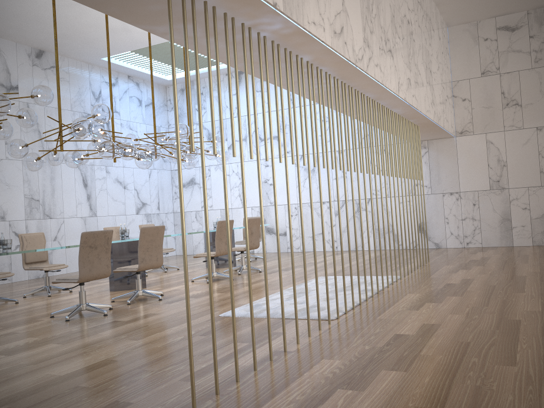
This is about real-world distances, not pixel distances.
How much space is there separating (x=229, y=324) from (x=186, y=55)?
2.92m

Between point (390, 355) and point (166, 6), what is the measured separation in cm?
287

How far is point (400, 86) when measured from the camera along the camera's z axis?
6975 millimetres

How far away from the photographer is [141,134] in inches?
563

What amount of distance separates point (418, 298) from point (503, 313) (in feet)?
3.84

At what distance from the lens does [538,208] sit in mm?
11041

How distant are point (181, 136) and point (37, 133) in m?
4.26

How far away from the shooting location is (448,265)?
28.7 ft

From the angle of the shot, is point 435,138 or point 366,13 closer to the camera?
point 366,13

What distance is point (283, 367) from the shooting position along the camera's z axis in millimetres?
3622

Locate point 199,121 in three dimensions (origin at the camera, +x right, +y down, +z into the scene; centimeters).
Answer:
(-44, -50, 318)

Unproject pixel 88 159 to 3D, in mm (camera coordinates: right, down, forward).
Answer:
(-2911, -711, 8271)

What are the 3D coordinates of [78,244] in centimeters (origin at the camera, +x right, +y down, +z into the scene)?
(-239, 50, 643)

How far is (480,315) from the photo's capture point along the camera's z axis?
485cm

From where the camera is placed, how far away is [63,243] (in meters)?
7.22

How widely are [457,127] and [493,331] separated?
8356mm

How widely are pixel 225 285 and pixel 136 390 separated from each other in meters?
4.67

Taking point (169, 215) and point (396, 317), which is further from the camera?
point (169, 215)

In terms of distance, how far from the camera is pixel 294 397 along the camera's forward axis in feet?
9.93

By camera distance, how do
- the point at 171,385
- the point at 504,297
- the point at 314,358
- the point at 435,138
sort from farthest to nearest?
the point at 435,138 → the point at 504,297 → the point at 314,358 → the point at 171,385

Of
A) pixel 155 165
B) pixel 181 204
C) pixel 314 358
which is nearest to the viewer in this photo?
pixel 181 204

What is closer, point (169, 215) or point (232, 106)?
point (232, 106)

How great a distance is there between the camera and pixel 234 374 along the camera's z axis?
353 centimetres
